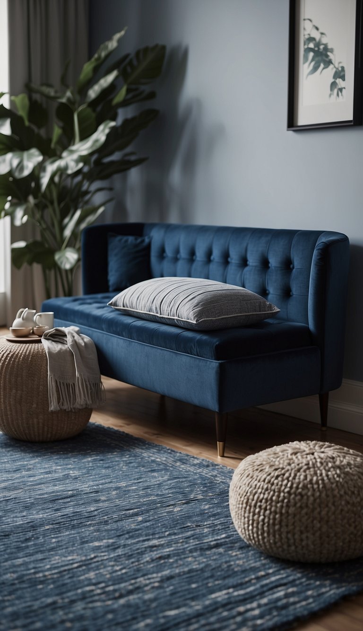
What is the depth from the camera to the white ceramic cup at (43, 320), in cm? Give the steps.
Opposite edges: (33, 319), (53, 319)
Physical span across the view ≈ 9.1 cm
Apparent span = 53 − 33 = 20 px
Focal length ≈ 730 px
Distance from the camera = focal length × physical span ÷ apparent span = 730 × 9.1 ÷ 20 = 332.1 cm
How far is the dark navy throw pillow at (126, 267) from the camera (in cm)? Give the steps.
Opposite edges: (120, 235), (120, 291)
Physical span across the view ≈ 32.4 cm
Apparent span = 291 − 235 = 56 px
Distance from the camera = focal length × physical span ÷ apparent span = 730 × 32.4 ÷ 56 = 422.4 cm
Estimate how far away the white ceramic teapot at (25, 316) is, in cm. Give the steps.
Opposite edges: (12, 323), (34, 323)
Physical span across the view ≈ 9.7 cm
Apparent span = 34 − 12 = 22 px
Distance from the camera = focal length × physical span ÷ apparent span = 730 × 9.7 ÷ 22 = 321.9 cm
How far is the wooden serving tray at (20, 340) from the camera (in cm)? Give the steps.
Opposite edges: (4, 338), (41, 338)
Physical span across the view ≈ 15.9 cm
Apparent span = 41 − 4 = 37 px
Distance from the camera = focal length × physical span ÷ apparent span = 730 × 15.9 ÷ 37 = 313.7 cm
